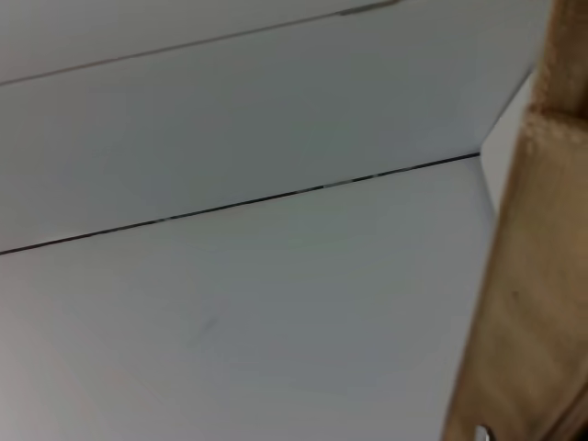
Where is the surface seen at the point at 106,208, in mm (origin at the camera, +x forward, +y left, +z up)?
(740, 257, 18)

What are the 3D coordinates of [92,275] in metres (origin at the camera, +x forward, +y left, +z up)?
(0.816, 0.303, -0.077)

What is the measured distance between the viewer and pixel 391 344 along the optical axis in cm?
77.4

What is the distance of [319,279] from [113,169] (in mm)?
323

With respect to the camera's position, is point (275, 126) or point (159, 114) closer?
point (159, 114)

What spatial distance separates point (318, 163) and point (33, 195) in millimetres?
350

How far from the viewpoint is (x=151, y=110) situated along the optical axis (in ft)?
1.740

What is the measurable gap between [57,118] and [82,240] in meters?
0.352

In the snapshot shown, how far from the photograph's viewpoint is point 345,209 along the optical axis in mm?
821

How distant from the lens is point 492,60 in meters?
0.571

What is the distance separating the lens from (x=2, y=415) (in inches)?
30.64

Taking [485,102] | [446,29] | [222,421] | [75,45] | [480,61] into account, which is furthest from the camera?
[222,421]

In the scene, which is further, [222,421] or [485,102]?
[222,421]

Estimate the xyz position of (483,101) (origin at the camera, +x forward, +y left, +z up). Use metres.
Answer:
(0.663, -0.217, 0.143)

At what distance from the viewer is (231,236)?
2.684 ft

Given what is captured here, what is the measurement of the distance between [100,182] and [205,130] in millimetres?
161

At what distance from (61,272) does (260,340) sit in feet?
1.015

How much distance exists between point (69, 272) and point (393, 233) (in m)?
0.476

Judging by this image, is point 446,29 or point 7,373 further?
point 7,373

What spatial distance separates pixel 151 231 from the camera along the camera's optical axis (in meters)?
0.824

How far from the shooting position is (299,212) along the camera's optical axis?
2.696 feet

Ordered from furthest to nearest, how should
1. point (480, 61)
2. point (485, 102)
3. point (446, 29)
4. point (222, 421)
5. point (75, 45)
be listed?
1. point (222, 421)
2. point (485, 102)
3. point (480, 61)
4. point (446, 29)
5. point (75, 45)

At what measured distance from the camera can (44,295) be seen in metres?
0.812
